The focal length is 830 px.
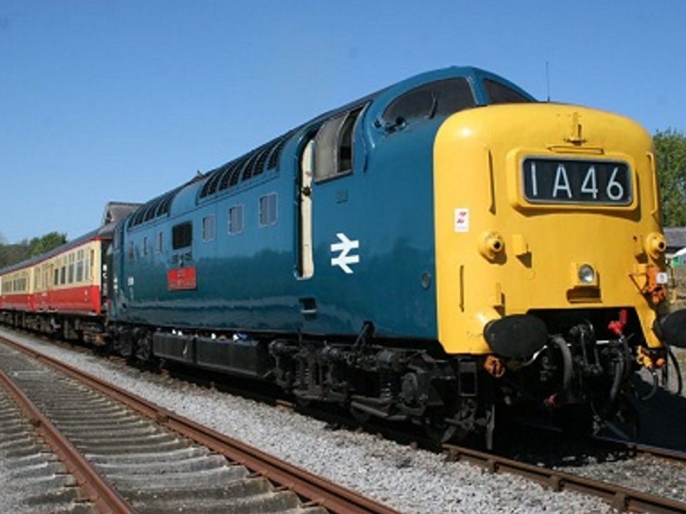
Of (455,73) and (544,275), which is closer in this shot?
(544,275)

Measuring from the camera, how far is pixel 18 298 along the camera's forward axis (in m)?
38.9

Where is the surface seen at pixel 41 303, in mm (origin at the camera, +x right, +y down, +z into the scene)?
(-11664, 1785, 32175)

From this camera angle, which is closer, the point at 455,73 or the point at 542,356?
the point at 542,356

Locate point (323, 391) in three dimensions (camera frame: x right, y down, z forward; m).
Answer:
(-0.22, 1.52, 9.32)

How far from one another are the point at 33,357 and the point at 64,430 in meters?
13.8

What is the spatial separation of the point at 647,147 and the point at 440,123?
2.10 metres

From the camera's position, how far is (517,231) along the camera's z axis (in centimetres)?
706

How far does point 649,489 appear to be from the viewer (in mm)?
6370

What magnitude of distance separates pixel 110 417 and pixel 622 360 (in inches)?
269

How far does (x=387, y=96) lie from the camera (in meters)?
8.34

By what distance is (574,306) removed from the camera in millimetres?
7179

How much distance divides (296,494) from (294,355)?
3852mm

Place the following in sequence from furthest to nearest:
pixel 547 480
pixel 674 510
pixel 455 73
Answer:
1. pixel 455 73
2. pixel 547 480
3. pixel 674 510

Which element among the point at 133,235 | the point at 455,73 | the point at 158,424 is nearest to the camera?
the point at 455,73

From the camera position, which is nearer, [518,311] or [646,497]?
[646,497]

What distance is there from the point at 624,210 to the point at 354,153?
270 cm

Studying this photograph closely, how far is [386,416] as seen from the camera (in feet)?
26.2

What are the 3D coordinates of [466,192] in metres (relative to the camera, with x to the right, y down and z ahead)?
(1.06, -0.55, 7.03)

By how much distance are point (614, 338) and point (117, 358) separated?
1680 centimetres

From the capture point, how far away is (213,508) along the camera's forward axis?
5.92 metres

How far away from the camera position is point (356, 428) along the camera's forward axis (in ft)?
30.4

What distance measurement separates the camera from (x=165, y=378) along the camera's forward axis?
1636 cm
